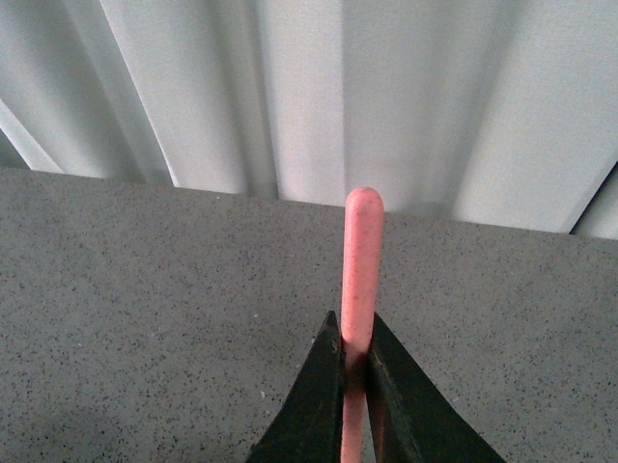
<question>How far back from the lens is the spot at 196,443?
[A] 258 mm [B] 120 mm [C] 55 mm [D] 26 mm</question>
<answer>[A]</answer>
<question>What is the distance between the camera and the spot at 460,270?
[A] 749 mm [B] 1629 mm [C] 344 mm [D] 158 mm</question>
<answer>[C]</answer>
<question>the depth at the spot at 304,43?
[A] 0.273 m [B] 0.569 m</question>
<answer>[A]</answer>
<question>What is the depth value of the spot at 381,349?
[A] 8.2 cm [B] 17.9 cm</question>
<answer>[A]</answer>
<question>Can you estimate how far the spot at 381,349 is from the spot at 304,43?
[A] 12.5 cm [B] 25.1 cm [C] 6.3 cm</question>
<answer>[B]</answer>
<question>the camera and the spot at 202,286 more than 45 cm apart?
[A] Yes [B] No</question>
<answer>[B]</answer>
